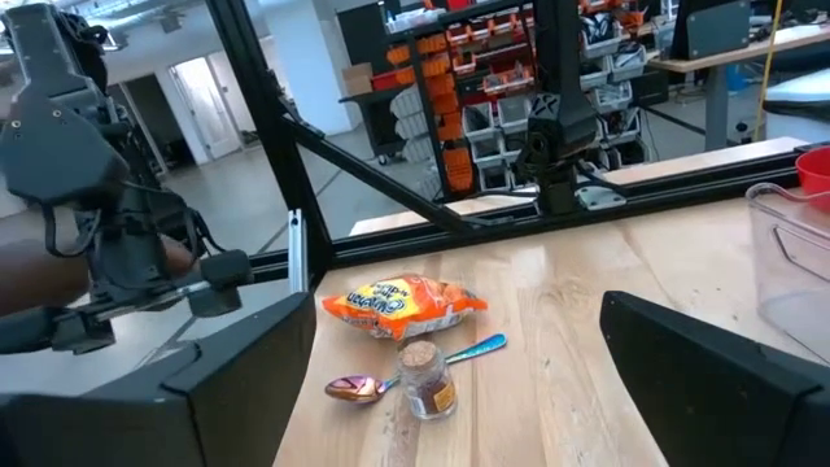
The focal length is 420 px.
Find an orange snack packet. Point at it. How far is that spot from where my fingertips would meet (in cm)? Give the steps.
Where the fingertips would meet: pixel (457, 305), depth ~ 10.9 cm
Orange snack packet: pixel (407, 305), depth ~ 40.7 cm
Ahead = object depth - fingertip depth = 40.7 - 10.9 = 29.8 cm
Right of the fingertips ~ -1.9 cm
Down from the fingertips ~ 5.1 cm
Straight-line distance = sqrt(ahead**2 + right**2 + down**2) = sqrt(29.8**2 + (-1.9)**2 + 5.1**2) = 30.3 cm
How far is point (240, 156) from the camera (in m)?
5.17
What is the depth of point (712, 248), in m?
0.45
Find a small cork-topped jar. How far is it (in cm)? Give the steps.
Position in the image: (422, 363)
Edges: (414, 342), (439, 416)
Apparent size = sqrt((439 - 414)**2 + (416 - 342)**2) = 78 px
Actual size ~ 6.1 cm
Depth = focal length * actual size / apparent size = 420 * 6.1 / 78 = 32.8 cm
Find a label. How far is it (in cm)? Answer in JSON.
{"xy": [445, 396], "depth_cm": 33.3}
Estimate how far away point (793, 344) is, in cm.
31.7
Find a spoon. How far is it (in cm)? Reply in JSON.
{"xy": [361, 389], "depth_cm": 37.2}
